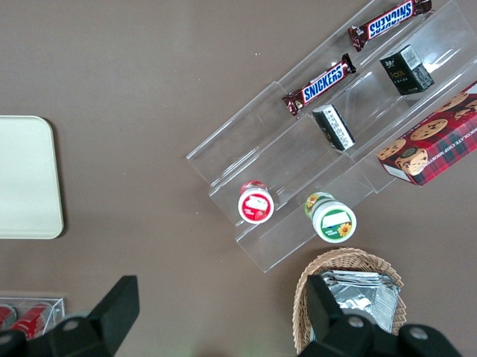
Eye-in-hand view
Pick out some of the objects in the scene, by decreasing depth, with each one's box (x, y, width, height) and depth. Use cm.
1. round wicker basket: [292, 248, 114, 106]; 61.6 cm
2. clear plastic bin: [188, 0, 289, 271]; 59.1 cm
3. silver foil package: [321, 271, 79, 61]; 58.2 cm
4. chocolate bar: [282, 54, 74, 61]; 49.9 cm
5. chocolate bar: [312, 105, 43, 46]; 42.8 cm

